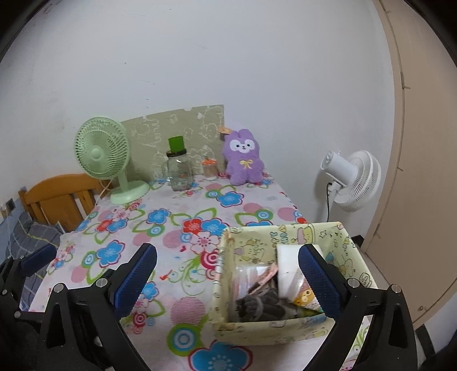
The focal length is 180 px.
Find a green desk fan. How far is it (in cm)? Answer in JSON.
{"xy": [102, 147], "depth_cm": 42.3}
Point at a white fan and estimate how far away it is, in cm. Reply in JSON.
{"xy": [356, 174], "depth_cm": 59.0}
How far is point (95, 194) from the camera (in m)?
0.71
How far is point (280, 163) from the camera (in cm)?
75.7
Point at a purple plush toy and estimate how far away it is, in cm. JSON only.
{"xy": [245, 166], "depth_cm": 59.7}
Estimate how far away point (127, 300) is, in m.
0.07
